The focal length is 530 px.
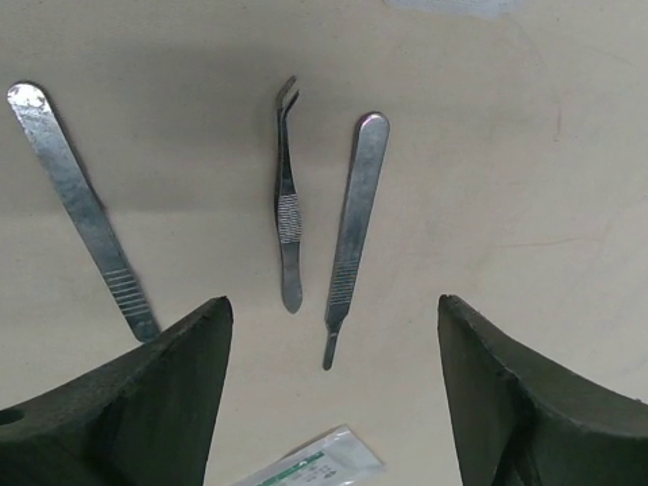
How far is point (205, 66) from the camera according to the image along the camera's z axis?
5.71 inches

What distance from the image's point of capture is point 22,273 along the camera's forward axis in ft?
0.574

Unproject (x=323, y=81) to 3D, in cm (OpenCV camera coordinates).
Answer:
(0.0, -4.8, 15.5)

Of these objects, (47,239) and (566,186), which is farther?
(566,186)

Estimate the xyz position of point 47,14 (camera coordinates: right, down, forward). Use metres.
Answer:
(-0.067, -0.056, 0.129)

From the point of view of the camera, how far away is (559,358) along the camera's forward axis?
28.9 cm

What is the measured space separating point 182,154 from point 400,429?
20.5 cm

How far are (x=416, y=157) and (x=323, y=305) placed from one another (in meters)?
0.074

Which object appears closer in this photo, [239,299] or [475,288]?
[239,299]

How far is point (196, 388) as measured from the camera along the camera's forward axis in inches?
4.62

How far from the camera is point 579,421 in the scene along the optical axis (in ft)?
0.207

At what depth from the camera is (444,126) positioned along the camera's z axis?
17.5 centimetres

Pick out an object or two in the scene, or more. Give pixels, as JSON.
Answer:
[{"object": "clear pouch", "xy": [289, 482]}]

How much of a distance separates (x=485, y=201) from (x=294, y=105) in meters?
0.087

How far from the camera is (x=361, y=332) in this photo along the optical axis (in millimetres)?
234

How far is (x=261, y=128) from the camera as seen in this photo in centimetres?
16.1

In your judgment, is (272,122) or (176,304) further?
(176,304)

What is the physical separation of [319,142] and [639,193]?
148mm
